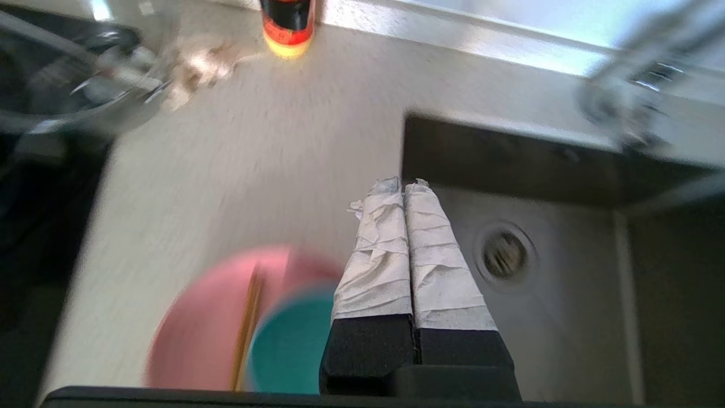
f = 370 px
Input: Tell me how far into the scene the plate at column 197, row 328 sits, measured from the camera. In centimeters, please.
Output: I'd estimate 27.7 cm.
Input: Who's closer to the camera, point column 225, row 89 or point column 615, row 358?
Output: Looks like point column 225, row 89.
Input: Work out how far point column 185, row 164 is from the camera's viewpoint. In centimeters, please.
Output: That's 32.1 cm.
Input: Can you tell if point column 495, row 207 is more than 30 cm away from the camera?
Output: yes
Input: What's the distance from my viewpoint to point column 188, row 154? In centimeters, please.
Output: Somewhere near 32.4 cm.
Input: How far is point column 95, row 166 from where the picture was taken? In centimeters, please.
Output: Approximately 29.9 cm.
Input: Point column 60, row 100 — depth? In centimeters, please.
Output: Estimated at 27.3 cm.
